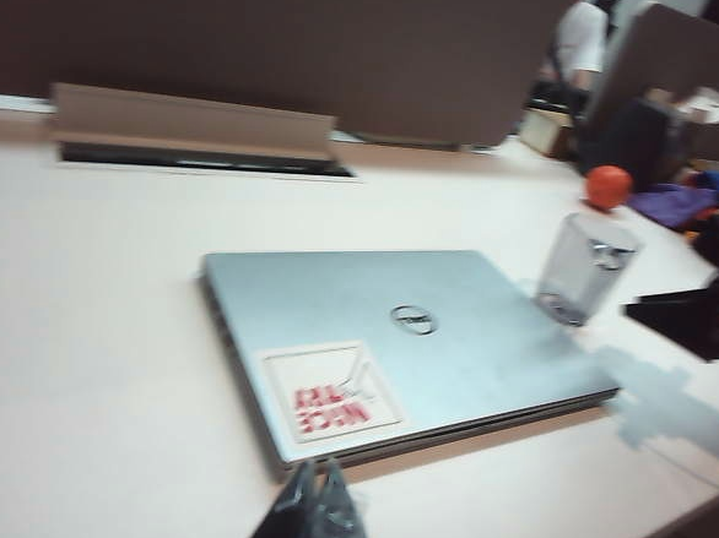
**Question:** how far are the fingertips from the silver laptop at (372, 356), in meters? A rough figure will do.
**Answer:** 0.34 m

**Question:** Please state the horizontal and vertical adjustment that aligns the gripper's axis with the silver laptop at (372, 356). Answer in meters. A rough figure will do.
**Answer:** right 0.01 m and down 0.20 m

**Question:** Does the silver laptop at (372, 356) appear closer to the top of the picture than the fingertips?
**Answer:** yes

